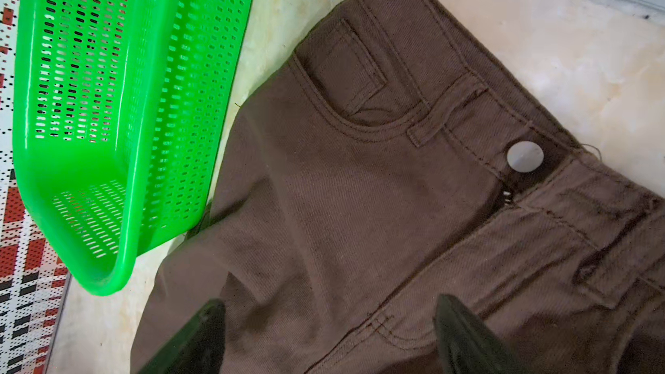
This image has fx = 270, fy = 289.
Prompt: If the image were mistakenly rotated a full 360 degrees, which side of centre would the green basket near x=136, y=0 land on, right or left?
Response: left

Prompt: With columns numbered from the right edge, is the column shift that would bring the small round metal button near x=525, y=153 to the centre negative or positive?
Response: positive

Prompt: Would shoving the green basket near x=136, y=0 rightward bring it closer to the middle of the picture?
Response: yes

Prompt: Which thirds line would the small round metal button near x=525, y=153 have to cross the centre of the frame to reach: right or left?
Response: left

